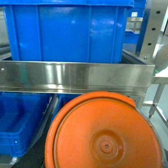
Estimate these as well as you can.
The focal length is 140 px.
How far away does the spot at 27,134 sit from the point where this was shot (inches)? 30.4
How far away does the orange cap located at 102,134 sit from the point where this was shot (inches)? 2.8
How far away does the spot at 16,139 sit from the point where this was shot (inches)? 26.8
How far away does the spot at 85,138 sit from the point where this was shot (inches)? 2.7
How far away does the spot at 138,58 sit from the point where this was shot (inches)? 18.7
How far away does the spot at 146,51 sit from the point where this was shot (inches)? 20.6
